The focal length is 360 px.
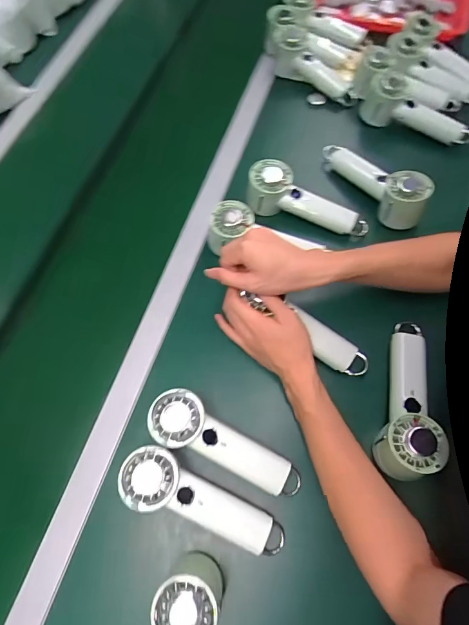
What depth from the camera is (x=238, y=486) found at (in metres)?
0.46

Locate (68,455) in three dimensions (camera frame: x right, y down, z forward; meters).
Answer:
(-0.317, 0.272, 0.689)

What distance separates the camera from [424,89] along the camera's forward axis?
65.9cm

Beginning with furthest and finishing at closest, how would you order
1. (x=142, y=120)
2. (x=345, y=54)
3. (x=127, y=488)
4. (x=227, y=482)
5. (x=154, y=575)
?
1. (x=142, y=120)
2. (x=345, y=54)
3. (x=154, y=575)
4. (x=227, y=482)
5. (x=127, y=488)

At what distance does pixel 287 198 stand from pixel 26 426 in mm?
616

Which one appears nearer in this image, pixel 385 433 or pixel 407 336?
pixel 385 433

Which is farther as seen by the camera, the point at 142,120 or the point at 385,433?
the point at 142,120

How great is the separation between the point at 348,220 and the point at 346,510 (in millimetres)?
407

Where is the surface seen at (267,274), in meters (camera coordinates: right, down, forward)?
(0.038, -0.044, 0.426)

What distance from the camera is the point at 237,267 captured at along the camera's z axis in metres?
0.45

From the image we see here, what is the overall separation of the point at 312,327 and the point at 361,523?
0.23m

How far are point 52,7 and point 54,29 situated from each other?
4.2 cm

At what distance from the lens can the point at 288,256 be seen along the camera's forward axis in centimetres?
42.6

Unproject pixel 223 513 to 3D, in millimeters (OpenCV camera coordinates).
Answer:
(-13, 223, 401)

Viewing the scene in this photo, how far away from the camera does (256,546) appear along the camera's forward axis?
0.39 meters

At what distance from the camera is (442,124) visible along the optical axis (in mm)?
635

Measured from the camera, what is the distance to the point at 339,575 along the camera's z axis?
422 mm

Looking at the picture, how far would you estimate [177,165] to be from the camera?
1.70 metres

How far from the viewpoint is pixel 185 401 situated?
42.5cm

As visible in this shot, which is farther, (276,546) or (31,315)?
(31,315)

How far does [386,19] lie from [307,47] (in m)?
0.22

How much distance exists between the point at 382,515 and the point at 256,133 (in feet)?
2.25

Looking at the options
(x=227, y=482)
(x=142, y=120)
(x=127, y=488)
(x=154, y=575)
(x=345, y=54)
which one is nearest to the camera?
(x=127, y=488)
